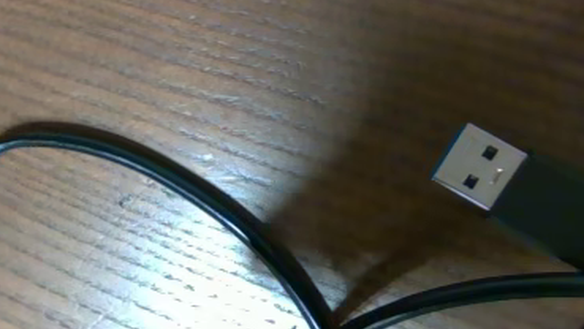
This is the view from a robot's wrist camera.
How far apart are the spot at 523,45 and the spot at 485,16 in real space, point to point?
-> 0.9 centimetres
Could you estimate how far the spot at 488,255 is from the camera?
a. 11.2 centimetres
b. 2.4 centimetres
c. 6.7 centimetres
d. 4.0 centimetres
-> a
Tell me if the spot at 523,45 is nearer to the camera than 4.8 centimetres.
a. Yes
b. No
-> b
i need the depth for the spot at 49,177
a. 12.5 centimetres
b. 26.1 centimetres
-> a
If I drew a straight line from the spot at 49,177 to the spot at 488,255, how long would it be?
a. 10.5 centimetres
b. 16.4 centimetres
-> a
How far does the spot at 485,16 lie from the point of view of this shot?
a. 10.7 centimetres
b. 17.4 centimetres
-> a
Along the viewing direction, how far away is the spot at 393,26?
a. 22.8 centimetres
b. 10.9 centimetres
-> b
